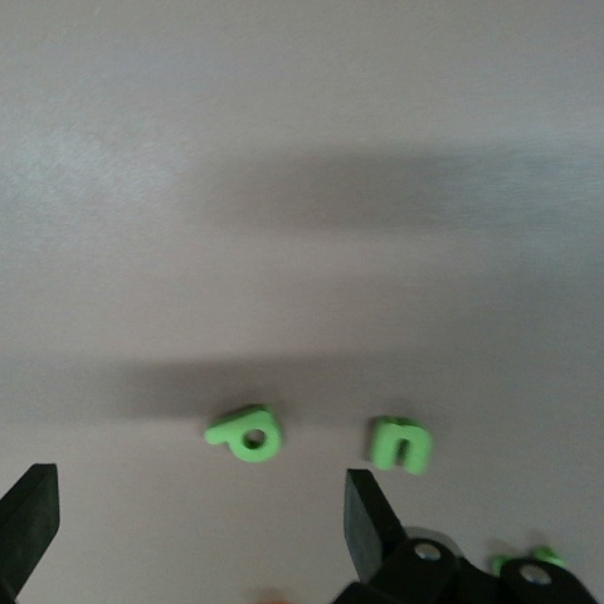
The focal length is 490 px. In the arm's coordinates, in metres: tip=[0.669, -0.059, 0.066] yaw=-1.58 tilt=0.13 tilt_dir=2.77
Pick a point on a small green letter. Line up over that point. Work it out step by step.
Small green letter: at (249, 430)
Spot straight below the gripper: (218, 407)
Offset right in the picture: about 0.014 m
Offset up in the picture: about -0.012 m
Picture right, in the arm's axes = (cos(yaw), sin(yaw)) = (cos(-1.58), sin(-1.58)) = (-0.009, -1.000)
Picture up, in the arm's axes = (-sin(yaw), cos(yaw)) = (1.000, -0.009)
Move = offset right * picture right + offset up * picture up = 0.014 * (-0.009, -1.000) + (-0.012) * (1.000, -0.009) = (-0.012, -0.014) m
New position = tip + move = (0.669, -0.059) + (-0.012, -0.014) = (0.657, -0.073) m
Length of the move = sqrt((-0.012)^2 + (-0.014)^2) = 0.018 m
Lined up before moving (within 0.02 m)? 0.018 < 0.02, so yes
